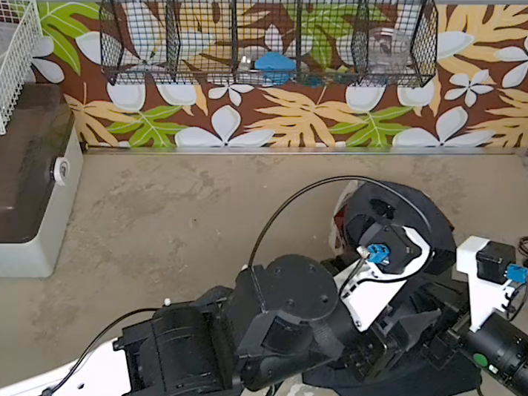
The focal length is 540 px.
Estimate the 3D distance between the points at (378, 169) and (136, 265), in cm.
56.3
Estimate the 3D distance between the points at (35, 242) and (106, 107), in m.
0.383
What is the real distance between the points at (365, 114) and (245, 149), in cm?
28.5
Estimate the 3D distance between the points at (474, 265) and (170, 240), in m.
0.670
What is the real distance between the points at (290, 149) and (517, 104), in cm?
50.4
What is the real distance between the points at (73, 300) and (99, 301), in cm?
4.7
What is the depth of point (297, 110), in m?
1.187
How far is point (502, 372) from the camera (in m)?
0.546
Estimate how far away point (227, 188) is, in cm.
116.8
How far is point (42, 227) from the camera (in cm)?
93.8
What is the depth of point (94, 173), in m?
1.199
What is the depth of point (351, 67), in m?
0.978
